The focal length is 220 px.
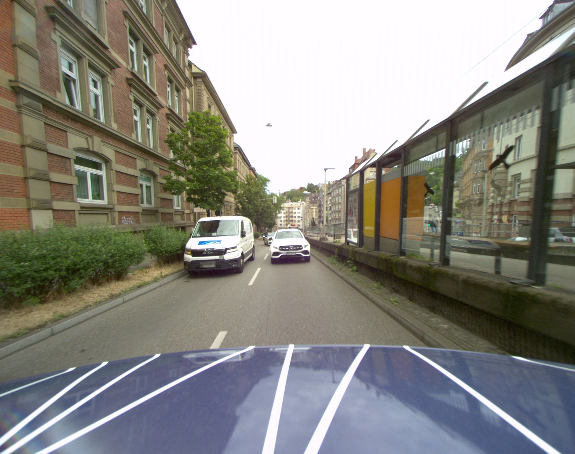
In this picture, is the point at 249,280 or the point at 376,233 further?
the point at 249,280

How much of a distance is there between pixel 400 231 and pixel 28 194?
10.3m

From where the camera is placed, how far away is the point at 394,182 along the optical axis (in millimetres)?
4888

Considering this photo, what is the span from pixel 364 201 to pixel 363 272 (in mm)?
2084

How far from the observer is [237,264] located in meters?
7.90

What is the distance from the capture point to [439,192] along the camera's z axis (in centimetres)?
1277

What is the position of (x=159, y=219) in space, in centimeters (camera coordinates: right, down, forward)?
(-784, -43, 1404)

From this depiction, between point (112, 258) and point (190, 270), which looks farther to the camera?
point (190, 270)

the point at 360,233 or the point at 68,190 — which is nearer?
the point at 360,233

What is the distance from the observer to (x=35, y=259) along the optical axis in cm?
401

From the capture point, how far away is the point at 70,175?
27.2ft

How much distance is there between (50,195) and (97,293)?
4.55 metres

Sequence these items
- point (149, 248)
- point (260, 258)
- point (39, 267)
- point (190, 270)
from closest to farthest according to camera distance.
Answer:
point (39, 267)
point (190, 270)
point (149, 248)
point (260, 258)

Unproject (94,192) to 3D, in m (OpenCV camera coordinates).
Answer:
(-8.34, -1.49, 9.95)

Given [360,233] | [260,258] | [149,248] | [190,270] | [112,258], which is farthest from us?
[260,258]

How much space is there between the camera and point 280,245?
10.4 m

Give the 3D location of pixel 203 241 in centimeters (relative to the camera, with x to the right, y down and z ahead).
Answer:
(-303, 56, 823)

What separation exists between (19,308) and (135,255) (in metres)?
2.50

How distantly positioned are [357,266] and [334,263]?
2.14m

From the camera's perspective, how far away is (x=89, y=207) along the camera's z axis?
9.05 meters

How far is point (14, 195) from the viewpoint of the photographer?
6576 mm

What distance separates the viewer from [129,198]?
37.5 feet

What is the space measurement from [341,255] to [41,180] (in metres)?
9.95
